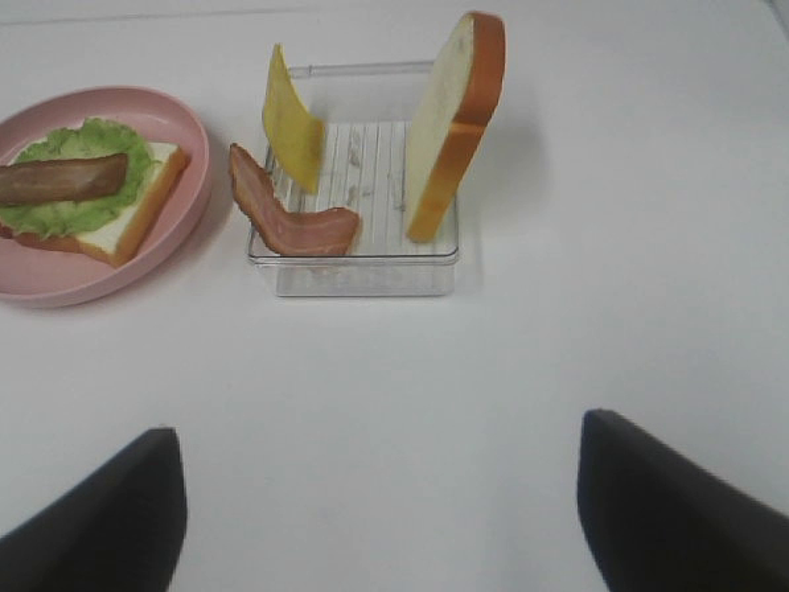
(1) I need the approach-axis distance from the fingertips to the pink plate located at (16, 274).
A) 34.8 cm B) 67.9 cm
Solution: A
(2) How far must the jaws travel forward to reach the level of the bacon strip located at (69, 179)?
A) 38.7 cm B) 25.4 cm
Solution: A
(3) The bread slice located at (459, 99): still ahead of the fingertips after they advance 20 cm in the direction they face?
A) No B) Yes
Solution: B
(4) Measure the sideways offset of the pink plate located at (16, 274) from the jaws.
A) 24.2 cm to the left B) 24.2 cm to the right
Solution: A
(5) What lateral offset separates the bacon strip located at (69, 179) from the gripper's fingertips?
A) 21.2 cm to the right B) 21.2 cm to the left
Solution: B
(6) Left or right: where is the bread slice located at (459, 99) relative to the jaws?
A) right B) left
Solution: A
